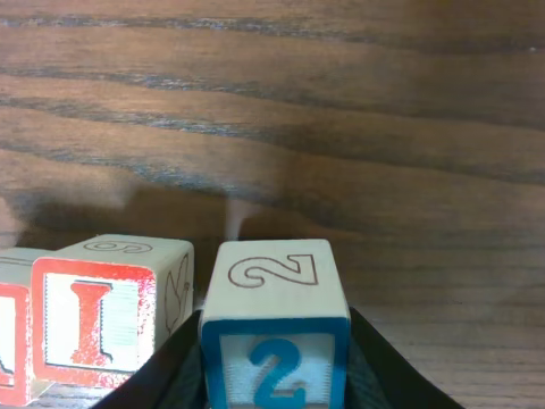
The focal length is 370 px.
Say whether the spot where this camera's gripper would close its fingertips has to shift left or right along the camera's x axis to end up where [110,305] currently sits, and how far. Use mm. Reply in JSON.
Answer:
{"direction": "left", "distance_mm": 37}

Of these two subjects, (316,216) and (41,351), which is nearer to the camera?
(41,351)

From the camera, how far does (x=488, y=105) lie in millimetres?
101

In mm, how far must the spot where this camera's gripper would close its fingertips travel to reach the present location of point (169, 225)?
44

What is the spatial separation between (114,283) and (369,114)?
0.260 feet

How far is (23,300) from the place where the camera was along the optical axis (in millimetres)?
85

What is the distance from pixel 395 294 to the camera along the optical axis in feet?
0.353

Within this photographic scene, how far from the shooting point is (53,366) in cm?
8.7

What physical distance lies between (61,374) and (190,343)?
36 mm

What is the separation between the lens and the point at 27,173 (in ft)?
0.369

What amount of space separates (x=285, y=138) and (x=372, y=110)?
0.084 ft

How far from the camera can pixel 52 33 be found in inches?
4.24

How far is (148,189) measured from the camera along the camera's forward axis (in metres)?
0.110

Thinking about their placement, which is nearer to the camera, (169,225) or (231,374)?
(231,374)

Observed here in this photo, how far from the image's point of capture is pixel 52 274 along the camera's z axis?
0.277 feet

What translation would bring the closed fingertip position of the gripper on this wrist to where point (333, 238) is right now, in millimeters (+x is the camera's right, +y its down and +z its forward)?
(18, -25, 12)

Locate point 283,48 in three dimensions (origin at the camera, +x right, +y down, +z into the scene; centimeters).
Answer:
(0.3, -4.4, 10.3)

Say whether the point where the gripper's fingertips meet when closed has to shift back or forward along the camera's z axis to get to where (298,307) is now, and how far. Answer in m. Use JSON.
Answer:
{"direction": "back", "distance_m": 0.019}

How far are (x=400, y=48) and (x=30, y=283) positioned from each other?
11.2 cm

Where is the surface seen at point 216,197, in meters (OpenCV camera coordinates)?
(-0.017, -0.002, 0.109)

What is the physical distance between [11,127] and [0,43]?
0.082 ft

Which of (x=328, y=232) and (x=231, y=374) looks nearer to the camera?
(x=231, y=374)

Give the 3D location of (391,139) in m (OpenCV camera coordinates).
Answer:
(0.033, -0.018, 0.104)

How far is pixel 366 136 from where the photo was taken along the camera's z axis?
10.4cm
